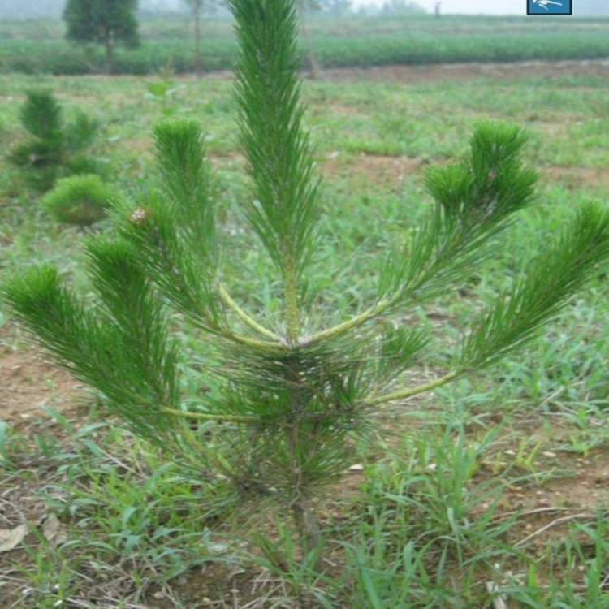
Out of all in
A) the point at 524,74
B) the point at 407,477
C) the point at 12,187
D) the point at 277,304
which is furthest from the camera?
the point at 524,74

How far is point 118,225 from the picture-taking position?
1.40 meters

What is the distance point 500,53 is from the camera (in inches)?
680

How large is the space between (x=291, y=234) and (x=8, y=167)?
428cm

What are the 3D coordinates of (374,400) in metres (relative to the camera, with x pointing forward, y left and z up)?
(1.59, -0.12, -0.17)

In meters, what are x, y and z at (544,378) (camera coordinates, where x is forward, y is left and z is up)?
(2.56, -0.66, -0.21)

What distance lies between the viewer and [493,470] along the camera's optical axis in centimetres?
216

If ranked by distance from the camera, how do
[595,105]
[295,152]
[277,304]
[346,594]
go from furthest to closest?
[595,105]
[277,304]
[346,594]
[295,152]

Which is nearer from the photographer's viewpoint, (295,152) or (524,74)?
(295,152)

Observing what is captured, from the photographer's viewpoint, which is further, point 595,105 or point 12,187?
point 595,105

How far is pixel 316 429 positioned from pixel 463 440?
1.94 feet

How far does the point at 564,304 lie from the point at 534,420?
97 centimetres

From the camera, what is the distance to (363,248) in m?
3.81

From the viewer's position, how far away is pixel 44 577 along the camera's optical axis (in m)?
1.80

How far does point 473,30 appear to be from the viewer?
17.1m

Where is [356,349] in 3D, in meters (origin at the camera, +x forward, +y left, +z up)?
(1.53, -0.09, -0.07)

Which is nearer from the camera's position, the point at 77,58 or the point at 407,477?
the point at 407,477

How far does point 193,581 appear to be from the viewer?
1812 mm

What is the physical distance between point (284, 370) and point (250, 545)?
0.53m

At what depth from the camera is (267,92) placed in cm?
138

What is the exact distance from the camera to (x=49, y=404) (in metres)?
2.53

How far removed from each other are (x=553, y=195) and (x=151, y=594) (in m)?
3.09

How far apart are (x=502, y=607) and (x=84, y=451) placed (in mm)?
1102
